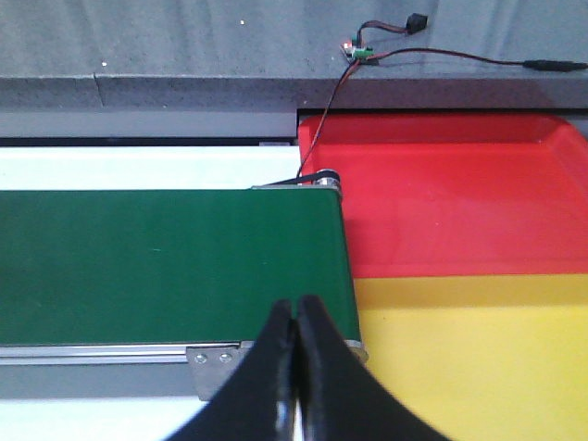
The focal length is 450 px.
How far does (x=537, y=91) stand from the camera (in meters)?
0.51

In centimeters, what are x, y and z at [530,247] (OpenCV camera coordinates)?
(22.5, 2.6, 44.1)

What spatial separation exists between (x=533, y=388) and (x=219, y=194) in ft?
0.93

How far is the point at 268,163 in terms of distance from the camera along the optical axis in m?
0.53

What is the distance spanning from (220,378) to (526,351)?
23.4cm

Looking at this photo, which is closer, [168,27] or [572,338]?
[572,338]

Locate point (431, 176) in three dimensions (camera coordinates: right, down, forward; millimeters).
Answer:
(155, -50, 518)

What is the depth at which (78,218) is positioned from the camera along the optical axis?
36.6 centimetres

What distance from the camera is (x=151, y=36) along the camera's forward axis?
566 millimetres

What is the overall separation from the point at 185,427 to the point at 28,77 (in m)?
0.53

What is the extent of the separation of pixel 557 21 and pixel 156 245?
0.62 meters

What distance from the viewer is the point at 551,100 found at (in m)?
0.52

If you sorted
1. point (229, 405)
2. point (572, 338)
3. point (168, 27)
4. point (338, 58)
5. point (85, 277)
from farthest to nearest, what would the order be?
point (168, 27) → point (338, 58) → point (572, 338) → point (85, 277) → point (229, 405)

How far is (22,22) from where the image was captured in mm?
594

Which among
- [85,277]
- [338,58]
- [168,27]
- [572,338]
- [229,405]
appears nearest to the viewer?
[229,405]

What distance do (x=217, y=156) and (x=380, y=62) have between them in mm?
218

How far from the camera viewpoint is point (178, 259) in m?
0.34

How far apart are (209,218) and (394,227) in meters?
0.19

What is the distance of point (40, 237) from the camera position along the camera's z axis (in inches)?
13.77

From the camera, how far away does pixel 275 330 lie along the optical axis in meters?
0.09

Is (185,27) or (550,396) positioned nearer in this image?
(550,396)

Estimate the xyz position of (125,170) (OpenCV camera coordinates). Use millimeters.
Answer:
(-192, -57, 521)

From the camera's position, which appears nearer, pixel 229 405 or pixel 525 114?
pixel 229 405
